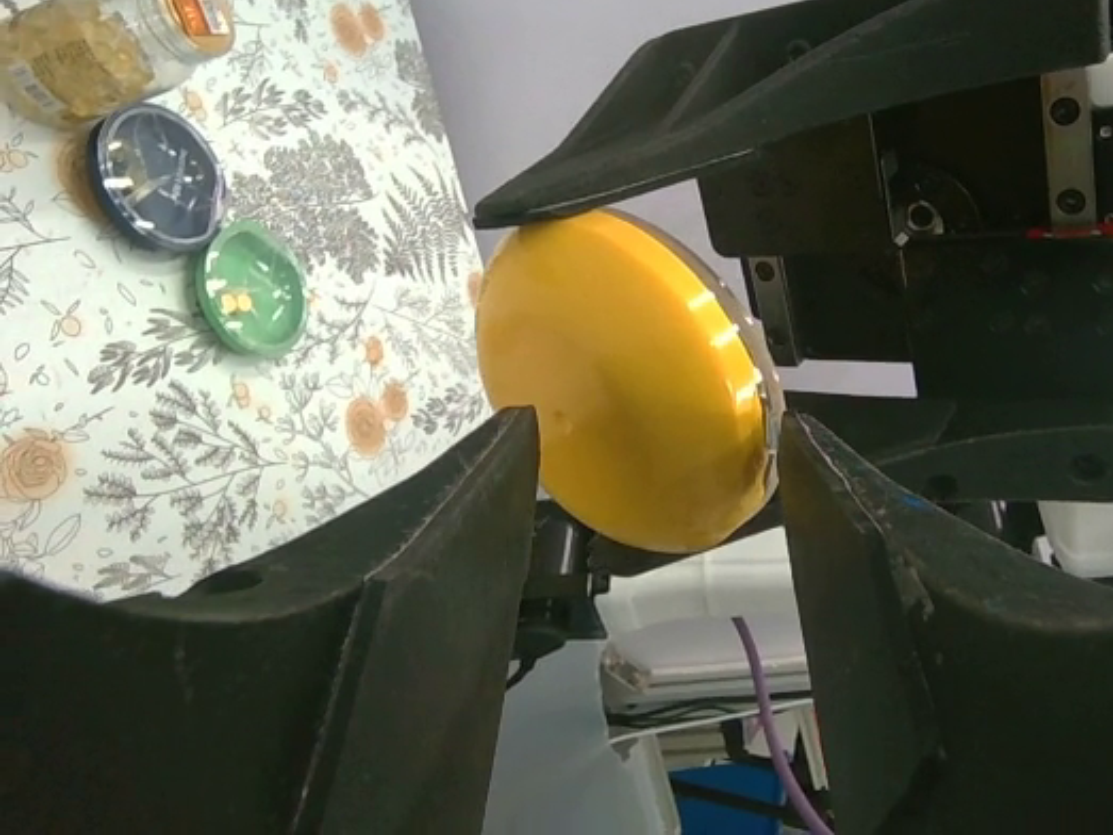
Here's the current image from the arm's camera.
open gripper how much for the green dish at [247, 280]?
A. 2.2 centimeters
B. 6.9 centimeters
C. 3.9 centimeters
B.
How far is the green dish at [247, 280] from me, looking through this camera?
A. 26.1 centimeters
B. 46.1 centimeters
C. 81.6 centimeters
B.
